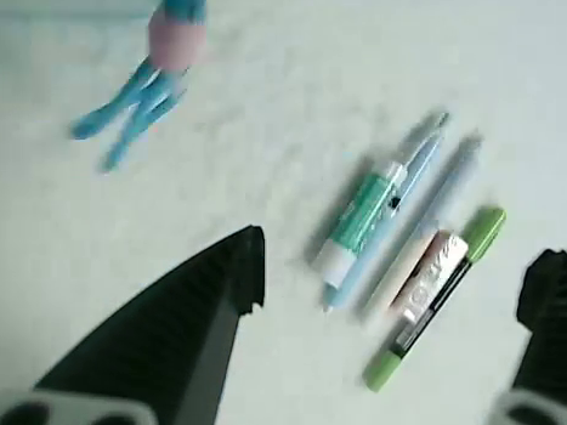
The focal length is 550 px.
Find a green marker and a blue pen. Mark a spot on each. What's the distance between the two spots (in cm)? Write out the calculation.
Green marker: at (482, 231), depth ~ 35.8 cm
Blue pen: at (336, 295), depth ~ 33.4 cm
Offset in the image plane ~ 10.4 cm
Depth offset = 35.8 - 33.4 = 2.4 cm
Straight-line distance = sqrt(offset in the image plane**2 + depth offset**2) = sqrt(10.4**2 + 2.4**2) = 10.7 cm
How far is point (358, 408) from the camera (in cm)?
33.8
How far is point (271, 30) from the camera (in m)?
0.330
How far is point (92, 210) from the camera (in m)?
0.294
